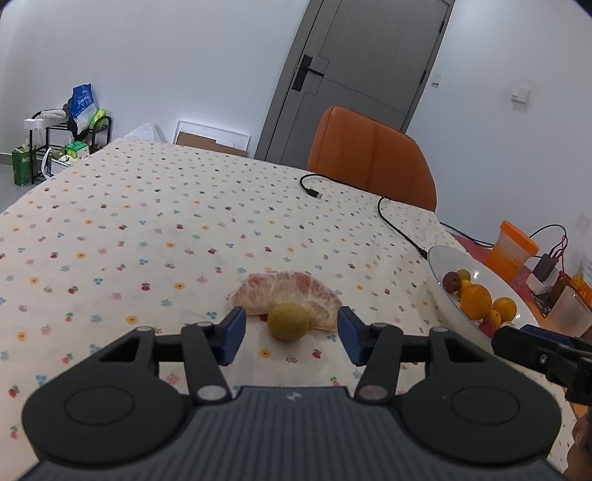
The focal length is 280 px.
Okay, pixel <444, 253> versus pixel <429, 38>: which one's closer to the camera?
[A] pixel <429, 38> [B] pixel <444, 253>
[B]

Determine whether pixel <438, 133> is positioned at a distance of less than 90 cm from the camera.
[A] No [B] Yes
[A]

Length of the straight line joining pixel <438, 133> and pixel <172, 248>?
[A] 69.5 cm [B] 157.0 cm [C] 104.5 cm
[B]

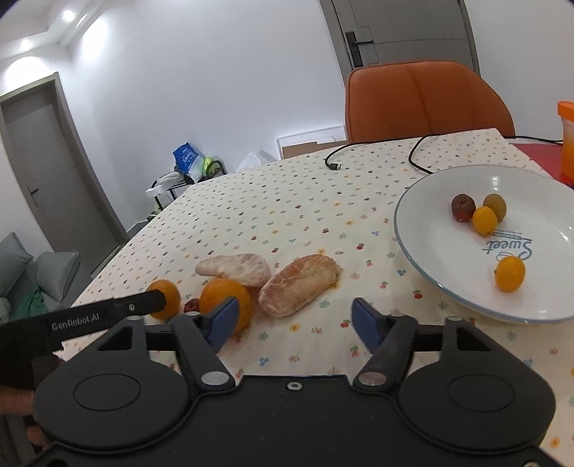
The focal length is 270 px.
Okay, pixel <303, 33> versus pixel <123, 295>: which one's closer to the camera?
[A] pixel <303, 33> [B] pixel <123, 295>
[B]

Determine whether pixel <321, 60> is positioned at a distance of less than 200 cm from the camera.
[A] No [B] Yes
[B]

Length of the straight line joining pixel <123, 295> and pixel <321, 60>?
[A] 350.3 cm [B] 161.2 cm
[B]

